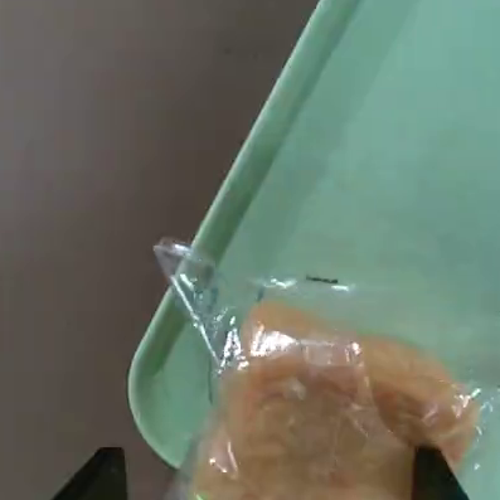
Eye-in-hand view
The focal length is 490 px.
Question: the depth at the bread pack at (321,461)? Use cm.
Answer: 14.4cm

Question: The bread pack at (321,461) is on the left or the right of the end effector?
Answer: right

